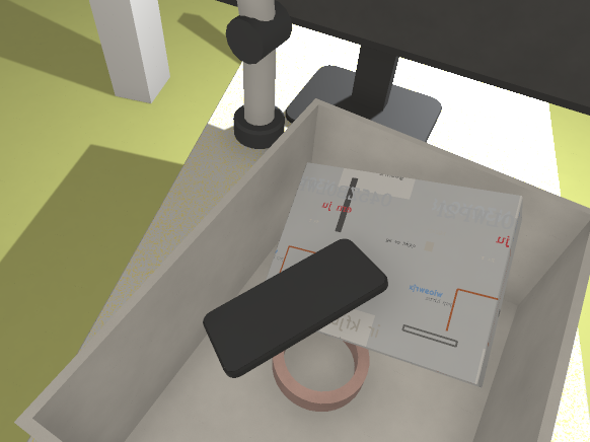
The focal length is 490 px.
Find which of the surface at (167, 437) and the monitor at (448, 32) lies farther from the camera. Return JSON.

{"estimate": "monitor at (448, 32)"}

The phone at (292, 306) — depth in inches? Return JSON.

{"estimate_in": 16.2}

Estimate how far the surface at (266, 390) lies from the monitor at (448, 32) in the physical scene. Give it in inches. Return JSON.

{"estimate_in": 19.5}

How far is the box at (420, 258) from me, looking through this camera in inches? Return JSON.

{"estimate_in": 16.9}

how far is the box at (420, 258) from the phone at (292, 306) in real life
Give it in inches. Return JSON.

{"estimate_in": 4.7}

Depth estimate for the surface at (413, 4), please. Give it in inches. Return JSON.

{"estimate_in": 24.8}

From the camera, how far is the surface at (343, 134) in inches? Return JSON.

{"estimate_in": 21.2}

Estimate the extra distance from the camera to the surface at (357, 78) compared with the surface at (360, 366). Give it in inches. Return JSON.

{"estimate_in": 10.3}

